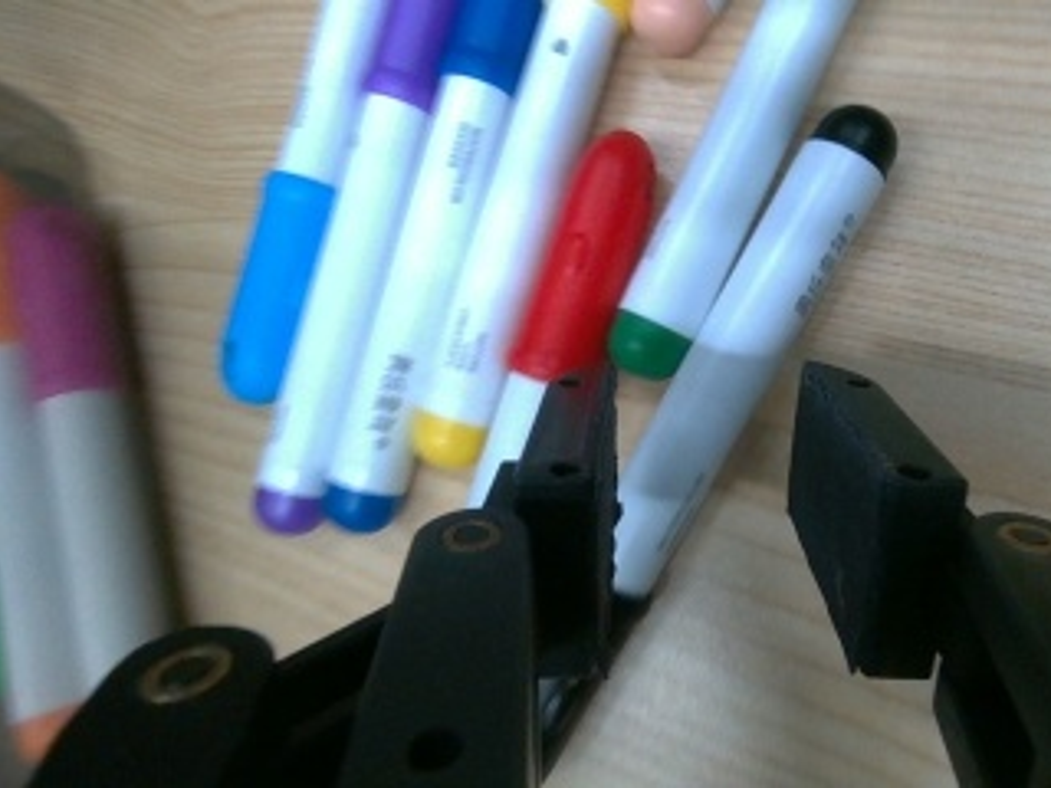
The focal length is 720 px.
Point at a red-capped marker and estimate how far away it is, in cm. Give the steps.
Position in the image: (605, 215)
Endpoints: (525, 309), (606, 337)
Size in pixels = √((606 - 525)² + (337 - 309)²) = 86 px
Real size ≈ 1.5 cm
Distance from the camera = focal length · real size / size in pixels = 720 · 1.5 / 86 = 12.6 cm
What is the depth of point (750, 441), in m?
0.130
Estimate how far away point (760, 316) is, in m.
0.117
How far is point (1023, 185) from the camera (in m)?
0.120
